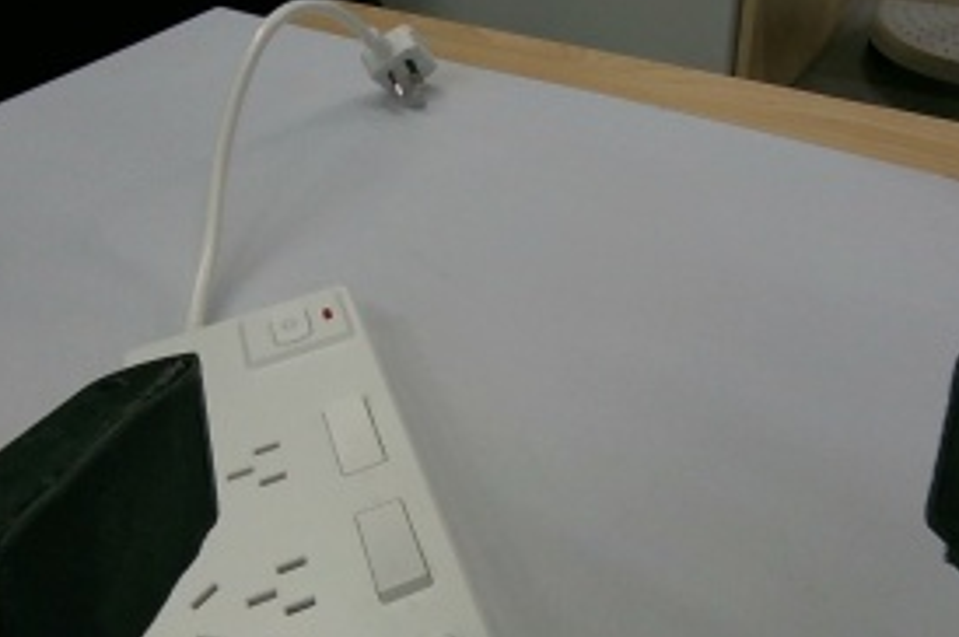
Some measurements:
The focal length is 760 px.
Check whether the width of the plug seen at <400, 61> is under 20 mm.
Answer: No.
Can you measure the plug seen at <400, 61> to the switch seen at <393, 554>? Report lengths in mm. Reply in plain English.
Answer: Estimated: 315 mm.
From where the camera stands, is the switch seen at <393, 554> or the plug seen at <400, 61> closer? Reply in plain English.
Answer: The switch is the nearer one.
